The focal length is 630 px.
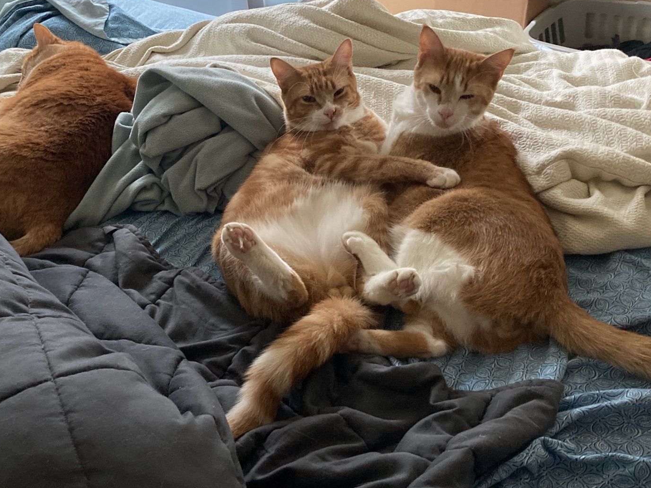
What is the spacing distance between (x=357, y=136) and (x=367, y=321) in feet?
1.96

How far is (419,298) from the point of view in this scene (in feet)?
4.18

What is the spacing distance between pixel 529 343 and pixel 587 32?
7.62 ft

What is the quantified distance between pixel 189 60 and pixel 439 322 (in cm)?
122

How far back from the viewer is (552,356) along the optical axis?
1149 millimetres

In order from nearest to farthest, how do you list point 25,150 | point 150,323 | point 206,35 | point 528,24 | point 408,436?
1. point 408,436
2. point 150,323
3. point 25,150
4. point 206,35
5. point 528,24

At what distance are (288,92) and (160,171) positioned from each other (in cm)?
39

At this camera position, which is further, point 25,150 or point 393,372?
point 25,150

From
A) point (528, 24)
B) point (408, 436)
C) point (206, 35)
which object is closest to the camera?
point (408, 436)

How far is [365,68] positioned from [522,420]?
1.35 meters

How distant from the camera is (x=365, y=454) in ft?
3.32

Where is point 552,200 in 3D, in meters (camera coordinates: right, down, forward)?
(0.52, -0.10, 1.40)

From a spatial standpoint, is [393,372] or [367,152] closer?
[393,372]

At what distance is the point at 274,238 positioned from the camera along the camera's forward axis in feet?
4.55

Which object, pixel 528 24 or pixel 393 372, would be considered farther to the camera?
pixel 528 24

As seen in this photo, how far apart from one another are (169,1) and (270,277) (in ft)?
7.47

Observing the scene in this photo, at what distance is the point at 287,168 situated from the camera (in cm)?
153

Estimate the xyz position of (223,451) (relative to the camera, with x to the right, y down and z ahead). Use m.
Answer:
(-0.14, 0.29, 0.89)

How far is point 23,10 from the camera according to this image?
2.42m

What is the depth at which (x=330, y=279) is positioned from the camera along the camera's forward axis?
4.42 ft

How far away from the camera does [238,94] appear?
5.34ft

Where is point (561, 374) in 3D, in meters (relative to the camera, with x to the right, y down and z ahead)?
(0.42, 0.23, 1.10)

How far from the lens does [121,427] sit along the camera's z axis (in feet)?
2.80
